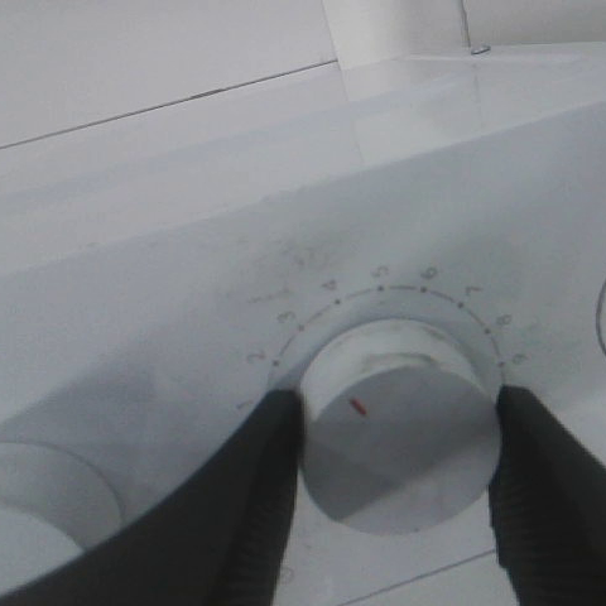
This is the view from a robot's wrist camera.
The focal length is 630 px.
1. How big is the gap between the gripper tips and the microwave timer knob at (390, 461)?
0.010 meters
